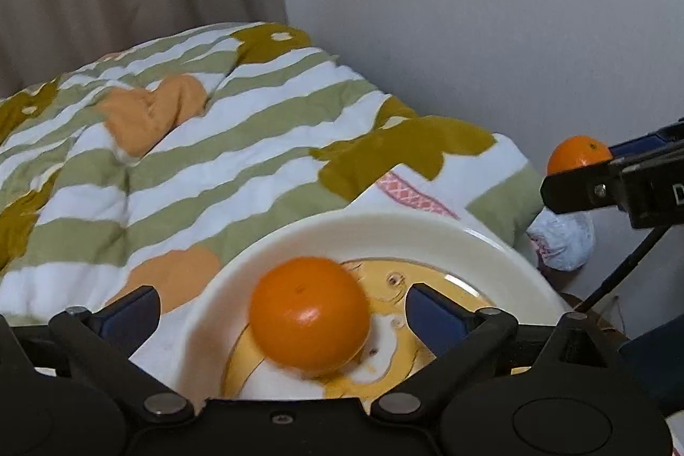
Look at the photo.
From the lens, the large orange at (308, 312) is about 170 mm away.
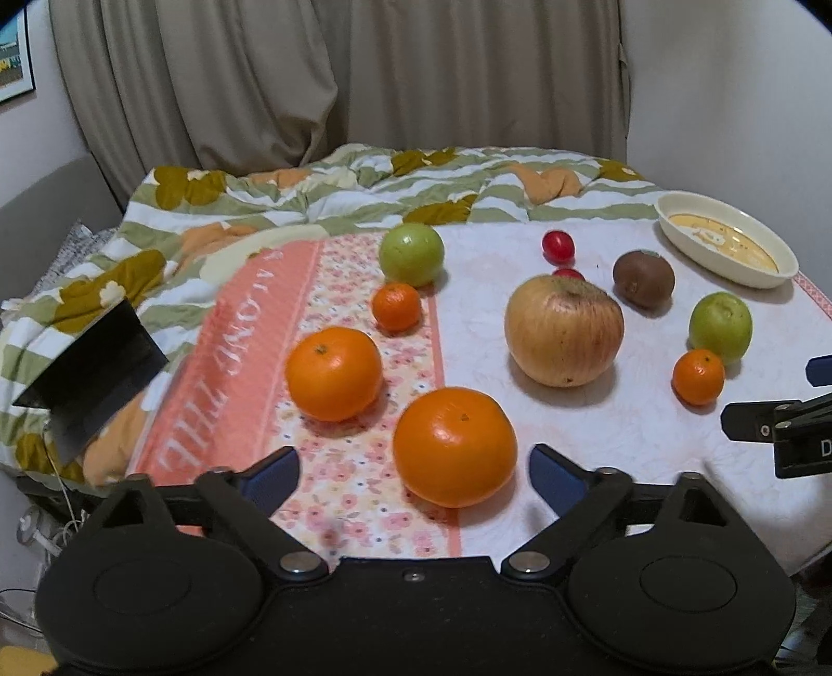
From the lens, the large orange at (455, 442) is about 163 mm away.
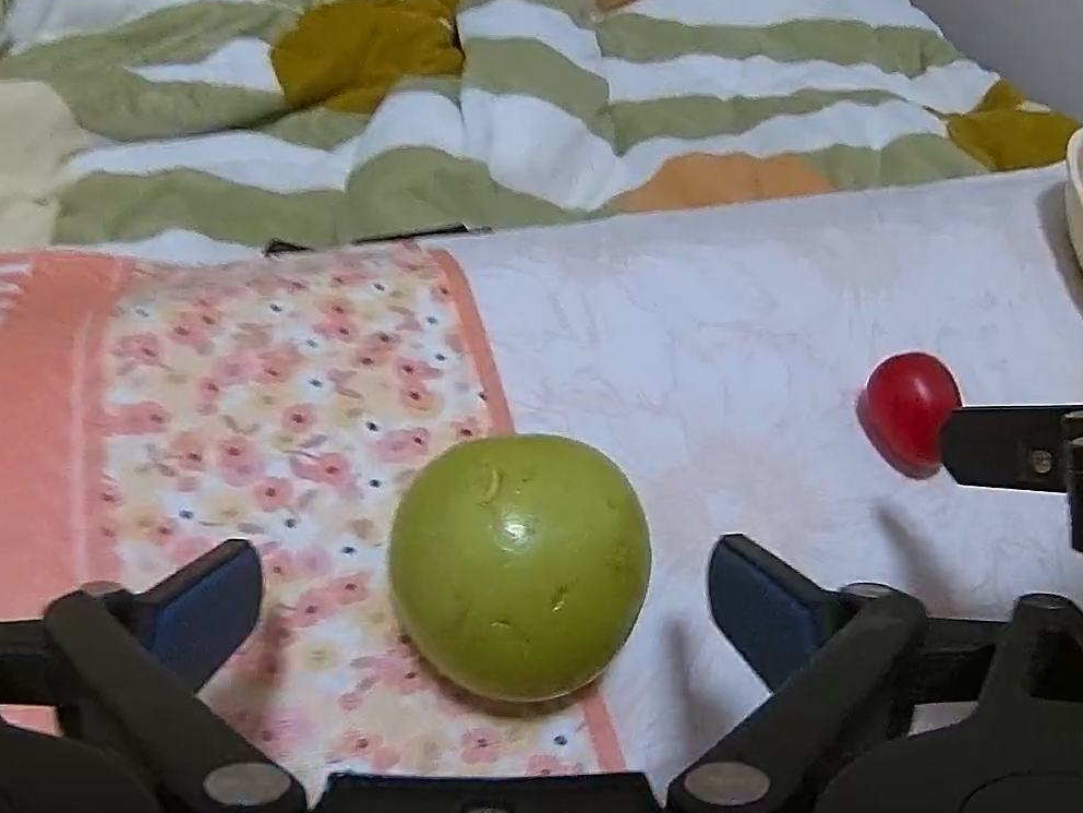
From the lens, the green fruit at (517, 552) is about 149 mm away.
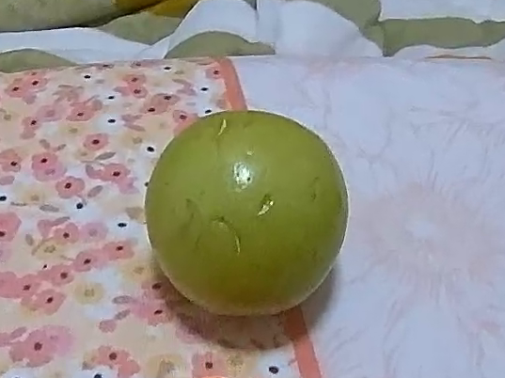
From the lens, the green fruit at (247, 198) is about 171 mm away.
